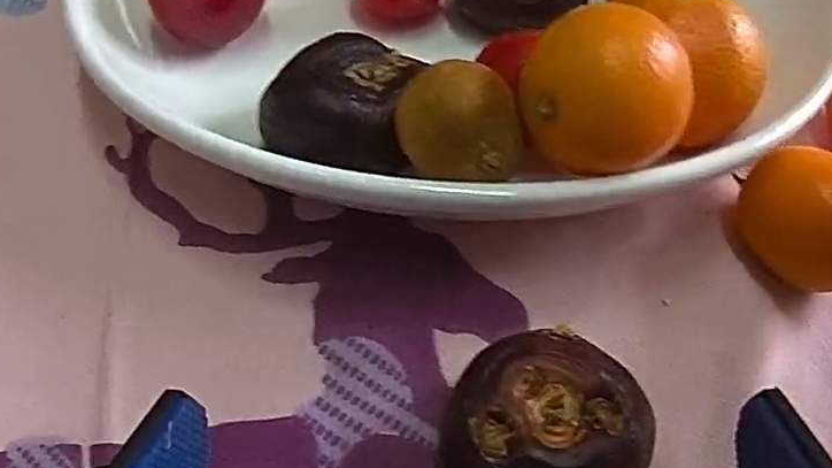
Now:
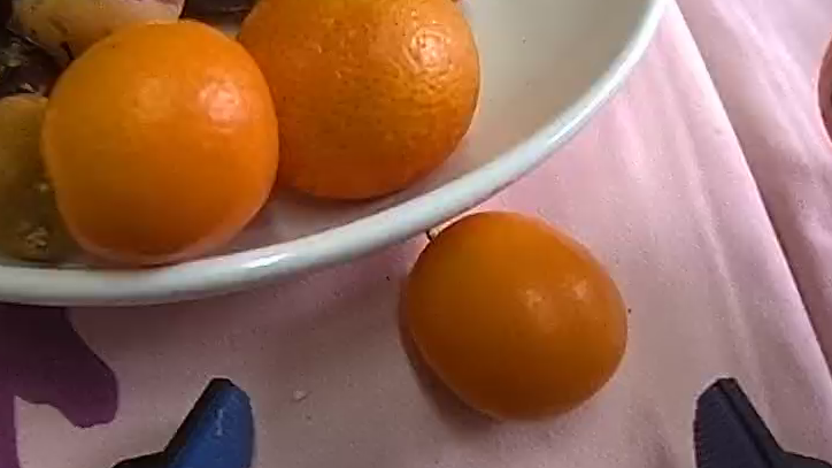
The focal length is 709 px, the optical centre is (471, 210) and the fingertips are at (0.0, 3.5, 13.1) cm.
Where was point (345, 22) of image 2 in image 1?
[698, 13]
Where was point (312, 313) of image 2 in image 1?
[658, 244]
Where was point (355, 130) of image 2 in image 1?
[714, 85]
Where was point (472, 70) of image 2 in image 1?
[764, 50]
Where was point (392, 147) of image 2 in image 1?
[737, 97]
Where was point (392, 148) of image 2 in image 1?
[737, 98]
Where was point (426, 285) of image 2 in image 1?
[761, 202]
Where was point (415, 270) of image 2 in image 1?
[741, 197]
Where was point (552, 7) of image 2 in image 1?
[761, 20]
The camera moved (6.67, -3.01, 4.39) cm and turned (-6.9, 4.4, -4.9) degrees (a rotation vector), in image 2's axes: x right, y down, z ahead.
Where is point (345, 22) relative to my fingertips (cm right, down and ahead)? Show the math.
Match in image 1: (698, 13)
Lens distortion: too large to triangulate
Depth by eye ≈ 11.2 cm
Right of the camera ≈ -2.1 cm
Down from the camera ≈ -3.1 cm
Offset = (right, down, depth) − fingertips = (-2.1, -3.1, 11.2) − (0.0, 3.5, 13.1) = (-2.1, -6.6, -1.9) cm
Between the fingers? no
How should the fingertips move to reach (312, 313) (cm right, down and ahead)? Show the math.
Match in image 1: (658, 244)
Lens distortion: small
Corrected for the turn = (658, 244) rotated by (6.9, -4.4, 4.9) degrees = (601, 172)
Disparity in x = 601 − 312 = 289 px
Pixels from centre = 601 − 471 = 130 px
Depth = (focal length × move right − pixels from centre × move ahead) ÷ disparity = (709 × 6.67 − 130 × 4.39) ÷ 289 = (4729.03 − 570.7) ÷ 289 = 4158.33 ÷ 289 = 14.4 cm
Right of the camera = (x − centre x) × depth ÷ focal length = (312 − 471) × 14.4 ÷ 709 = -3.2 cm
Down from the camera = (y − centre y) × depth ÷ focal length = (313 − 210) × 14.4 ÷ 709 = 2.1 cm
Offset = (right, down, depth) − fingertips = (-3.2, 2.1, 14.4) − (0.0, 3.5, 13.1) = (-3.2, -1.4, 1.3) cm
Between the fingers? no
